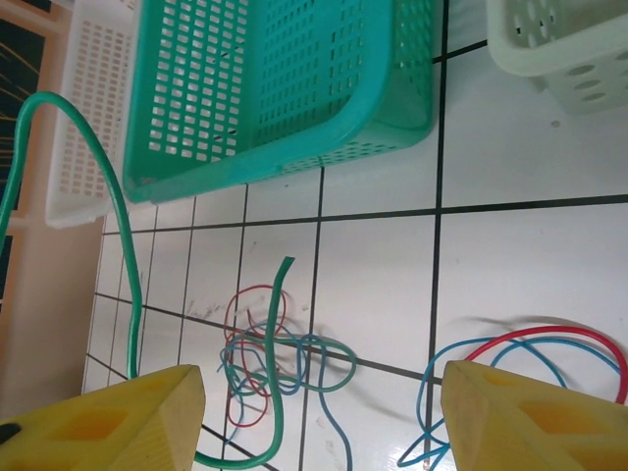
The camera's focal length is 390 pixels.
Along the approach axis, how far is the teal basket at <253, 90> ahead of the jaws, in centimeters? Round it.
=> 33
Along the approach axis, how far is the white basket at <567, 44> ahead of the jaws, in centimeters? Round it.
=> 7
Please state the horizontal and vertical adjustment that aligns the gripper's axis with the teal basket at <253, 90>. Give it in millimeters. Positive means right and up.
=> -62, 34
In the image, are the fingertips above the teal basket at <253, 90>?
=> no
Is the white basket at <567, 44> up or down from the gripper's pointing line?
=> up
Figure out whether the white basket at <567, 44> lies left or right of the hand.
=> right
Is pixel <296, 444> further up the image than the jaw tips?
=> no
